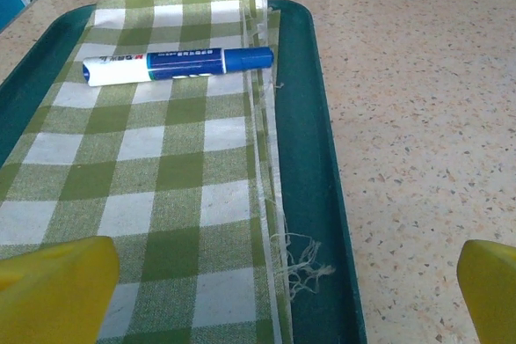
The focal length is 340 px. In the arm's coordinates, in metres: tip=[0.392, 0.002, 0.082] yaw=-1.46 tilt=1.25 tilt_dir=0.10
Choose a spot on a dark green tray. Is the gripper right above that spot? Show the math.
Dark green tray: pixel (327, 317)
Going straight down, the gripper lands at: (284, 323)
Error right in the picture ≈ 0.018 m
Error up in the picture ≈ 0.005 m
Picture right, in the arm's axes = (cos(yaw), sin(yaw)) = (cos(-1.46), sin(-1.46)) = (0.111, -0.994)
Picture up, in the arm's axes = (-sin(yaw), cos(yaw)) = (0.994, 0.111)
Move = error right · picture right + error up · picture up = 0.018 · (0.111, -0.994) + 0.005 · (0.994, 0.111) = (0.007, -0.017) m
Goal = tip + move = (0.392, 0.002) + (0.007, -0.017) = (0.399, -0.015) m
Length of the move = √(0.007² + (-0.017)²) = 0.018 m
Lined up (within 0.02 m)? 0.018 < 0.02, so yes
